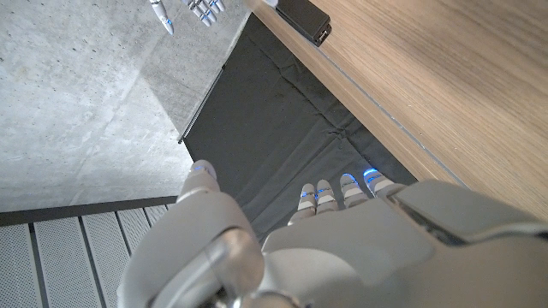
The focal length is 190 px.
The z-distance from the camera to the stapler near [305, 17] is 32.0cm.
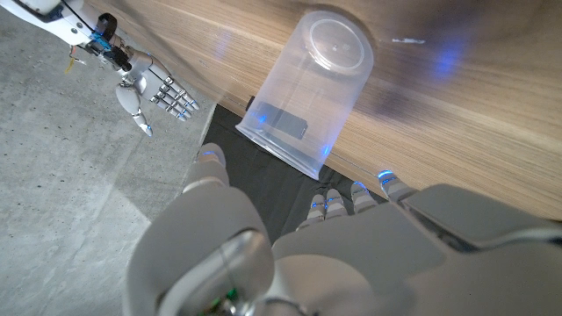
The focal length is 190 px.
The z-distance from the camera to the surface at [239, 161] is 104.3cm.
